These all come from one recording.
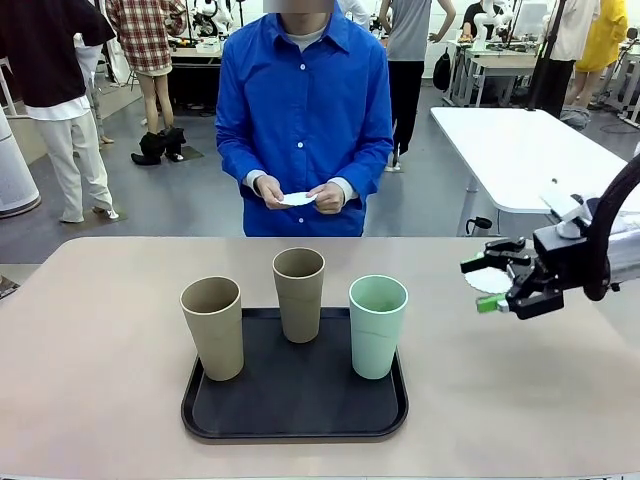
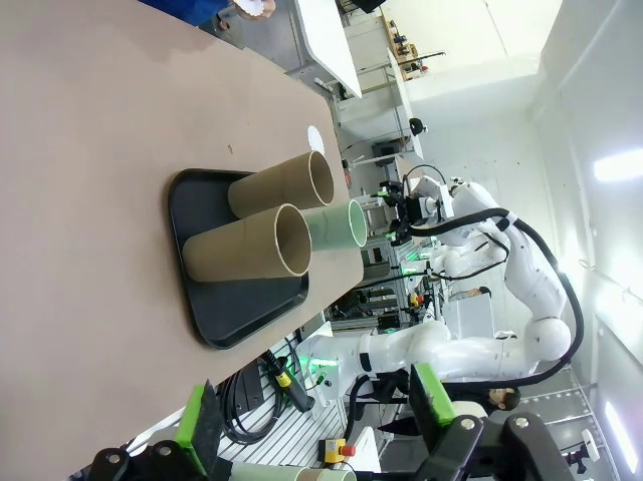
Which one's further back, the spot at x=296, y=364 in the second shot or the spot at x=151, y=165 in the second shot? spot at x=296, y=364 in the second shot
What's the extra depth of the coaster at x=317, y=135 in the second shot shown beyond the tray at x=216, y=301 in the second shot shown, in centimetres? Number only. 41.3
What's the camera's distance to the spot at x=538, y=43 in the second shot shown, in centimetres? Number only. 286.3
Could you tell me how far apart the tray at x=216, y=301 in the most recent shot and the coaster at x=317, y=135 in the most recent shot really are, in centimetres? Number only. 56.8
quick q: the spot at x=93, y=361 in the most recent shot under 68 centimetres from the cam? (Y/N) Y
